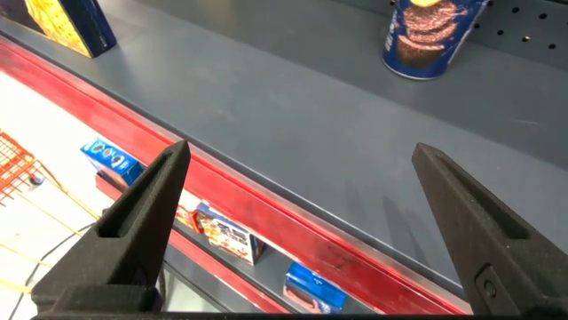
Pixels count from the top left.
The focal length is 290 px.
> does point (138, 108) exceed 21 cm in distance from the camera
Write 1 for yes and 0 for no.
1
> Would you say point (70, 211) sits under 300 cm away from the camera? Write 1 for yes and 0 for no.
1
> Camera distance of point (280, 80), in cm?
approx. 30.4 cm
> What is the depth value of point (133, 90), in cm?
approx. 29.2 cm
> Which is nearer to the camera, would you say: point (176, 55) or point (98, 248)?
point (98, 248)
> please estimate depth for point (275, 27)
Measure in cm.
approx. 36.5 cm
